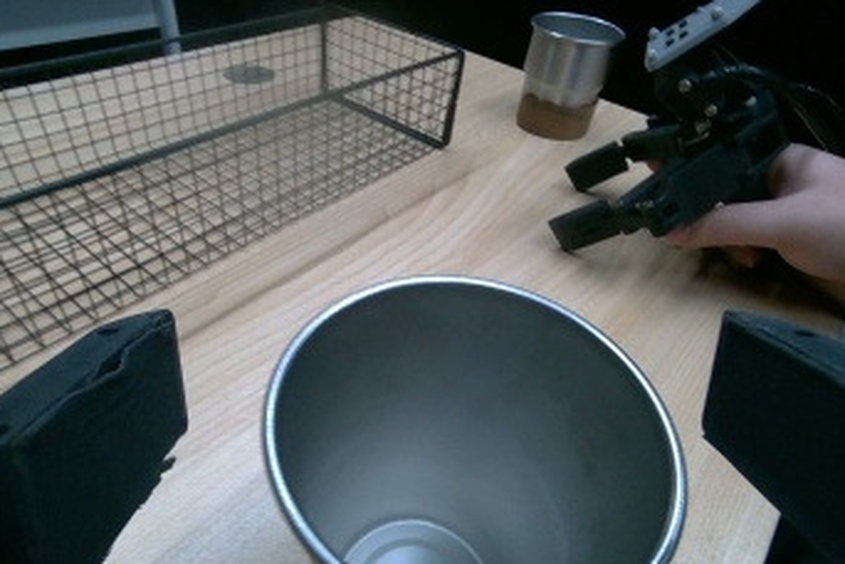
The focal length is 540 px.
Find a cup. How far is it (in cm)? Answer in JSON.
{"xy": [554, 102], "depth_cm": 45.5}
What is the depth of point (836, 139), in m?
0.315
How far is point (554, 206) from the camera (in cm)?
39.2
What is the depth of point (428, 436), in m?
0.175
